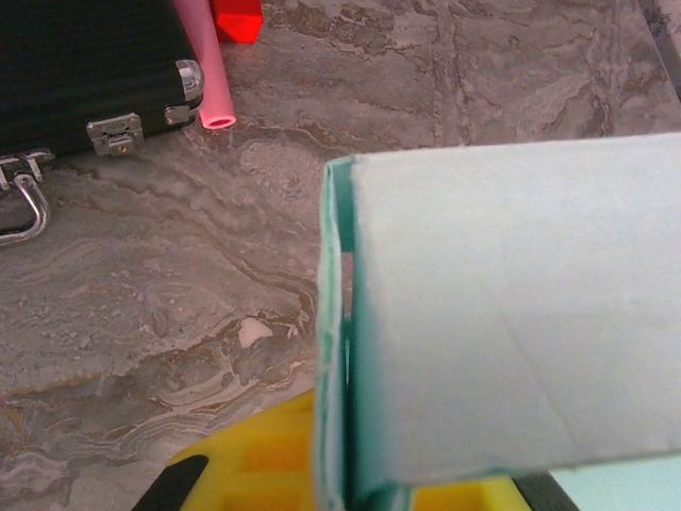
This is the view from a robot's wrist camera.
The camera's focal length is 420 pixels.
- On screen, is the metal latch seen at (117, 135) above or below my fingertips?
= above
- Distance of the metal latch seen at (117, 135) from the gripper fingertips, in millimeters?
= 211
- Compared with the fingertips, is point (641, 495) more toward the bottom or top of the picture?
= bottom
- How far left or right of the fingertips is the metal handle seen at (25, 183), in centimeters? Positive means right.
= -17.0
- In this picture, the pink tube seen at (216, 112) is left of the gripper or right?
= left
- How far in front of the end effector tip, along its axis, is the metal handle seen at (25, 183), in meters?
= 0.140
